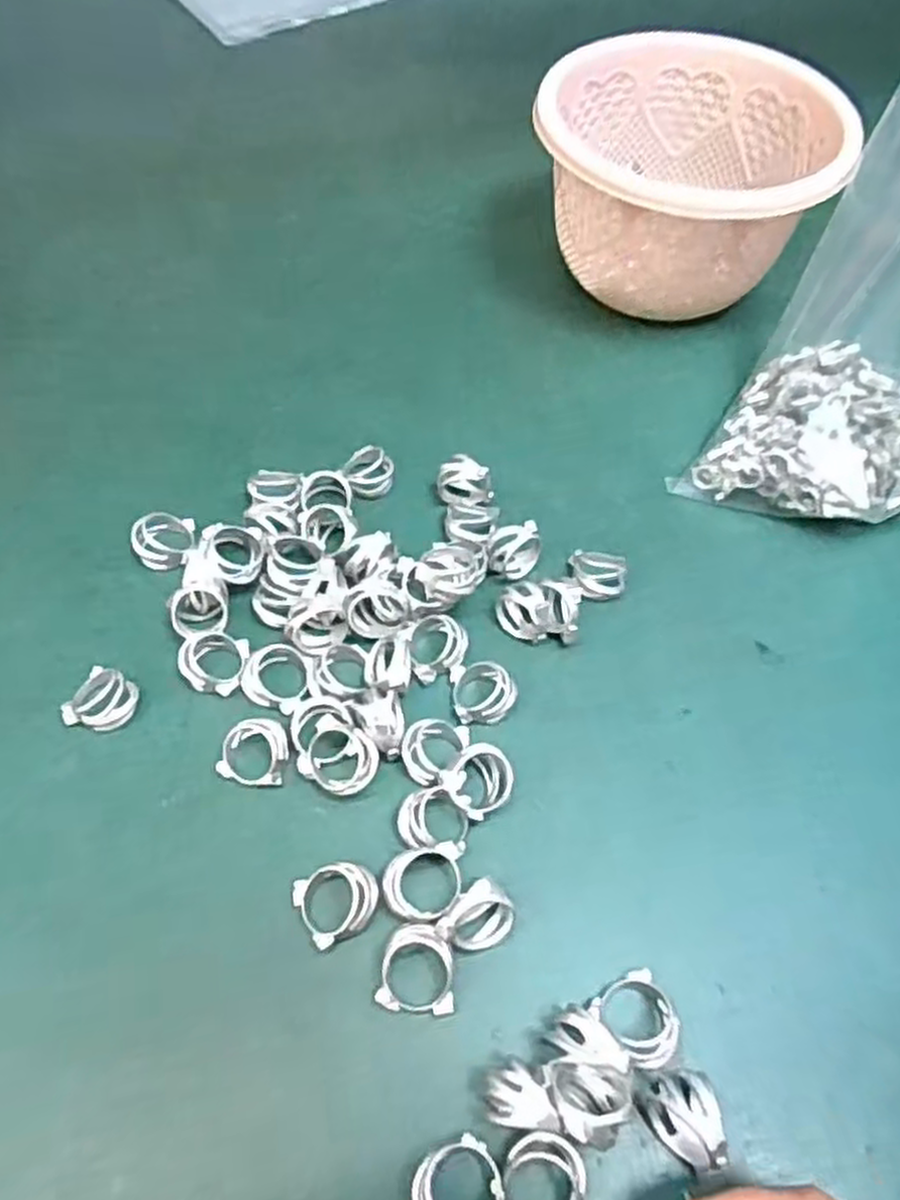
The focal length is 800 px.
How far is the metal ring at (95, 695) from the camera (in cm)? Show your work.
Opposite edges: (61, 705), (138, 705)
Physical size: about 2.8 cm
Size in pixels = 138 - 61 = 77 px
Depth = focal length * physical size / size in pixels = 800 * 2.8 / 77 = 29.1 cm
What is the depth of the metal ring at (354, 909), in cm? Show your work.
Opposite edges: (301, 921), (377, 881)
Physical size: about 2.8 cm
Size in pixels = sqrt((377 - 301)^2 + (921 - 881)^2) = 86 px
Depth = focal length * physical size / size in pixels = 800 * 2.8 / 86 = 26.0 cm
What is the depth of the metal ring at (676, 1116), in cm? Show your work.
Opposite edges: (660, 1072), (716, 1171)
Physical size: about 3.2 cm
Size in pixels = sqrt((716 - 660)^2 + (1171 - 1072)^2) = 114 px
Depth = focal length * physical size / size in pixels = 800 * 3.2 / 114 = 22.5 cm
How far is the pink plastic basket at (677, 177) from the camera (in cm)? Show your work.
Opposite edges: (533, 131), (863, 131)
Physical size: about 16.9 cm
Size in pixels = 863 - 533 = 330 px
Depth = focal length * physical size / size in pixels = 800 * 16.9 / 330 = 41.0 cm
